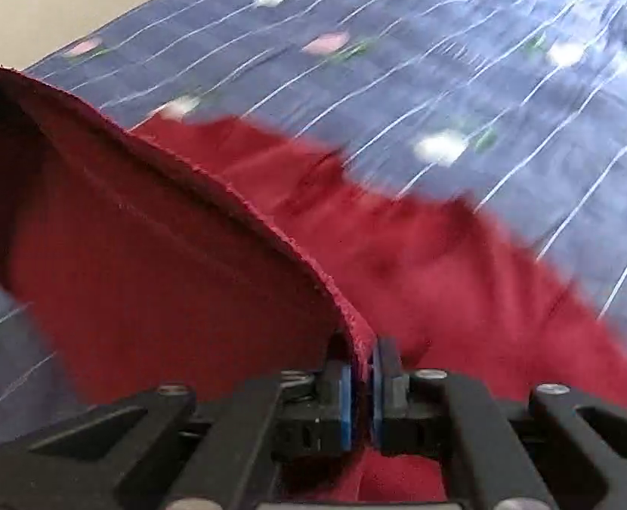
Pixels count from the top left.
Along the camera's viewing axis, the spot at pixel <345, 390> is 10.7 centimetres out.
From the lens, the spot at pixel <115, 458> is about 7.0 centimetres away.
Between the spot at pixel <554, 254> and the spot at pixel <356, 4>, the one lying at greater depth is the spot at pixel <356, 4>.
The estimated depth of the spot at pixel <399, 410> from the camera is 9.9 centimetres.
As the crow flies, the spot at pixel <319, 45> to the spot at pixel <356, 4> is 12.3 centimetres.
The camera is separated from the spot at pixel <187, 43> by 69.0 centimetres.
